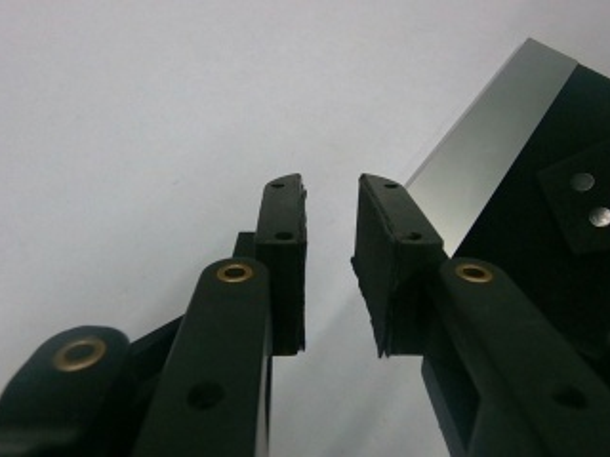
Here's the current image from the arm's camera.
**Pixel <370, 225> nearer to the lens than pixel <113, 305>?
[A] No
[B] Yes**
[B] Yes

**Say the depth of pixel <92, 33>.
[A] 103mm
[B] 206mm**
[B] 206mm

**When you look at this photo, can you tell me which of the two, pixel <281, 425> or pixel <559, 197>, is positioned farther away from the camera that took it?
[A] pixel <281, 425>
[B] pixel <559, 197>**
[B] pixel <559, 197>

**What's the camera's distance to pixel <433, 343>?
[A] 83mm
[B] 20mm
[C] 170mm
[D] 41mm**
[A] 83mm

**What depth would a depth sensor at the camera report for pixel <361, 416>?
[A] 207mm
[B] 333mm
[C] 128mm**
[C] 128mm

